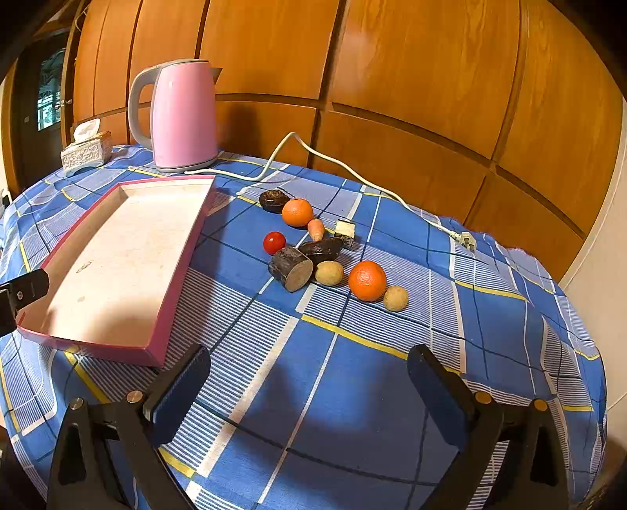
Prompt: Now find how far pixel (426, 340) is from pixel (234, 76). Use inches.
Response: 25.9 in.

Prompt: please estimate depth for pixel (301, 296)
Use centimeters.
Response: 23.0 cm.

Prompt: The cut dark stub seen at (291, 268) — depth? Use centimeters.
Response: 21.2 cm.

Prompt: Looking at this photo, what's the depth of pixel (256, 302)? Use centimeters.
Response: 21.3 cm.

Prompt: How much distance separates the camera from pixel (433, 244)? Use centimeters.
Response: 33.7 cm.

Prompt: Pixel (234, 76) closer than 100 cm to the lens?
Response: Yes.

